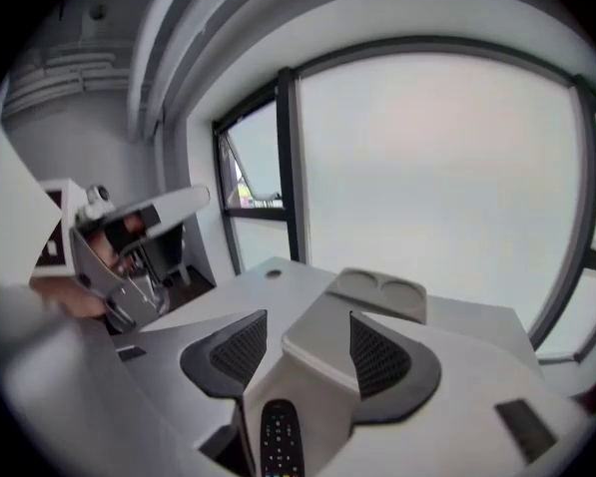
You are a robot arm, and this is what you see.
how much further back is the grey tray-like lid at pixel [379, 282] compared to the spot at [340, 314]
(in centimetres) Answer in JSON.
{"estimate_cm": 4.2}
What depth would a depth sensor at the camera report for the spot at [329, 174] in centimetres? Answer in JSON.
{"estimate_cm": 75.8}
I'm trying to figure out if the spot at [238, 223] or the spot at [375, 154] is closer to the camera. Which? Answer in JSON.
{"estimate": "spot at [375, 154]"}
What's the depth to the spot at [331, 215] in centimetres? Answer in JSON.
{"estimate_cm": 82.5}
